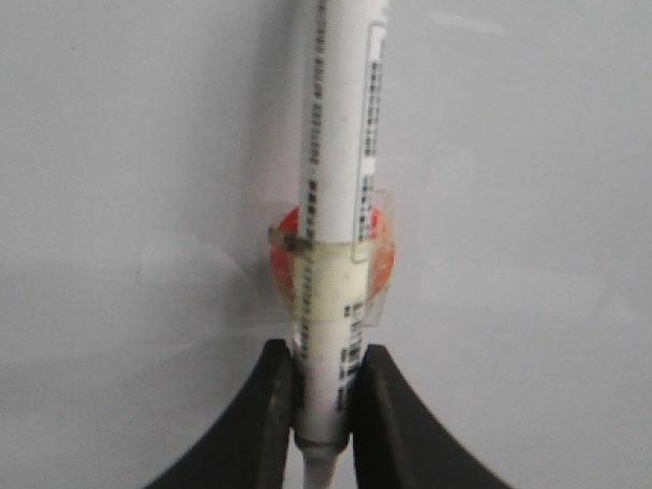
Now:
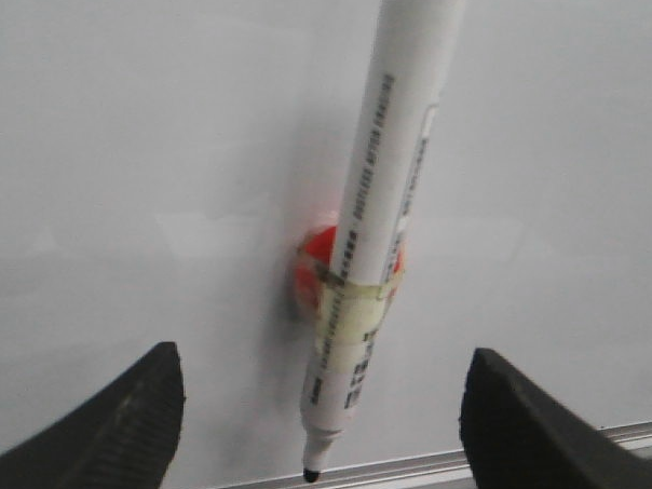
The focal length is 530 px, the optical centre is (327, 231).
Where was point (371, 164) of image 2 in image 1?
moved
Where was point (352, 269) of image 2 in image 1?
moved
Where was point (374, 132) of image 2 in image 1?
moved
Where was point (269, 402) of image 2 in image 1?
hidden
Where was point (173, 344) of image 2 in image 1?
on the gripper
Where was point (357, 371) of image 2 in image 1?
moved
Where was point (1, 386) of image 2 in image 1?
[141, 425]
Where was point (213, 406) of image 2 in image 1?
hidden
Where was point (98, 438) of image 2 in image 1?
on the gripper
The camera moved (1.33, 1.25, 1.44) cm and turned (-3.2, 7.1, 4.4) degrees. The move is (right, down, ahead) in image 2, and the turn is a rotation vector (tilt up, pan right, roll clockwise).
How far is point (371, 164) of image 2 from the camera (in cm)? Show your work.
Same point in image 1: it moved, so can't triangulate
Depth ≈ 10.2 cm
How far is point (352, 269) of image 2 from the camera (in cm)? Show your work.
Same point in image 1: it moved, so can't triangulate
Depth ≈ 11.5 cm
